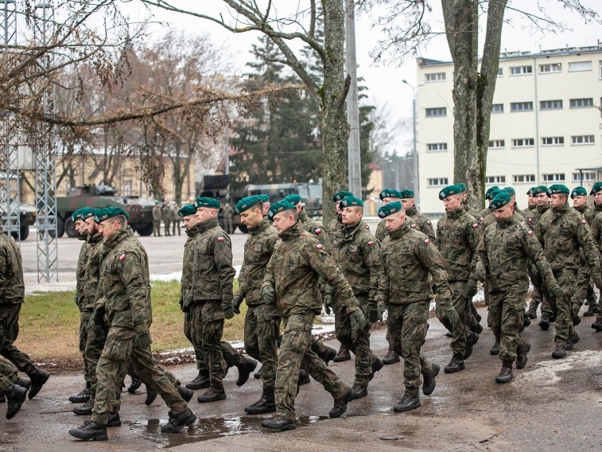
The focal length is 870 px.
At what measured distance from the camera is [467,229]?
36.6ft

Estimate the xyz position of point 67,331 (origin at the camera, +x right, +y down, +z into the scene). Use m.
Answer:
(-3.61, 1.63, 13.47)

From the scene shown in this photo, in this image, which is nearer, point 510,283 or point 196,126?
point 510,283

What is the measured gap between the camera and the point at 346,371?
10.6 meters

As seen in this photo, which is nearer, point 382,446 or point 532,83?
point 382,446

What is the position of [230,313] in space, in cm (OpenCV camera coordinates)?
(-71, 88, 880)

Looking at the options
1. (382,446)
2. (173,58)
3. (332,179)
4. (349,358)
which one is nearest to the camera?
(382,446)

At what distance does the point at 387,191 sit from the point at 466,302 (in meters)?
1.70

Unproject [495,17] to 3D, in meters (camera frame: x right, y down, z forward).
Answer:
(4.33, -4.65, 19.44)

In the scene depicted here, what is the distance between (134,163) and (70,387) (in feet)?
31.1

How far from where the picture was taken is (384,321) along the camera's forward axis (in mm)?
14689

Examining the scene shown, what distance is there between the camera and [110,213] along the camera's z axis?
26.1ft

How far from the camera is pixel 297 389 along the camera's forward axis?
780 centimetres

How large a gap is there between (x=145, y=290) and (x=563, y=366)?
5007 millimetres

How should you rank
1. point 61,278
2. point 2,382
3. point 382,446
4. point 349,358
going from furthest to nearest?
point 61,278
point 349,358
point 2,382
point 382,446

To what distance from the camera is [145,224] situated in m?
42.4

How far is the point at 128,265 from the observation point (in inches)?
302

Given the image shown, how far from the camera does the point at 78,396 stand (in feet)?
30.5

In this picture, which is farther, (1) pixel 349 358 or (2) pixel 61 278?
(2) pixel 61 278

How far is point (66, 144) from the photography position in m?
15.8

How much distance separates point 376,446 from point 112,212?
3.15 meters

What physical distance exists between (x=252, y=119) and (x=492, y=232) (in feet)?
180

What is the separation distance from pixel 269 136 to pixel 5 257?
2124 inches
